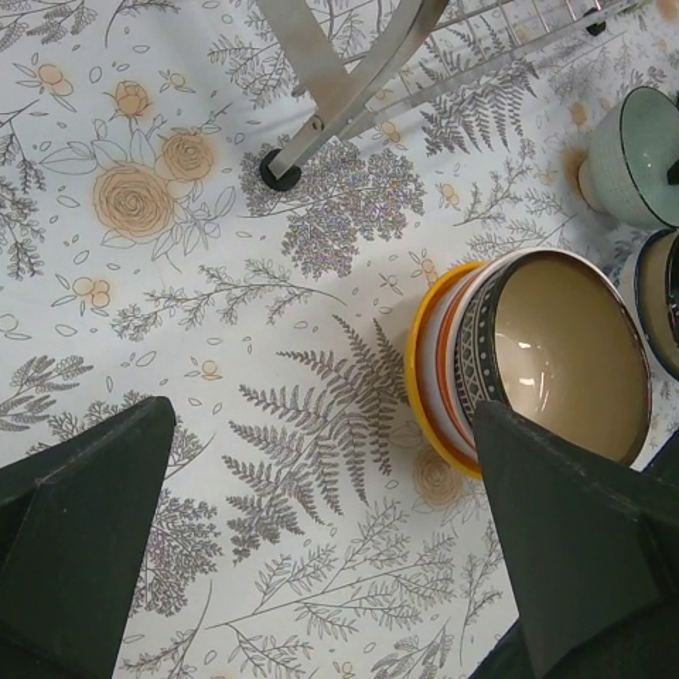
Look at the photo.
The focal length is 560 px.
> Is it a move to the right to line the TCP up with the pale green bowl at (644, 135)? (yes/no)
Yes
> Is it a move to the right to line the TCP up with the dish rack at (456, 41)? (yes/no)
Yes
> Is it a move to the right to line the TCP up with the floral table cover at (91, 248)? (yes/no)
No
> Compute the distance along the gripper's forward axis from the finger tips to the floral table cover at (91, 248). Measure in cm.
12.4 cm more.
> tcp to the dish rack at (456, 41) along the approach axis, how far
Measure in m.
0.357 m more.
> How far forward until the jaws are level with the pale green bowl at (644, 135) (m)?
Still 0.332 m.
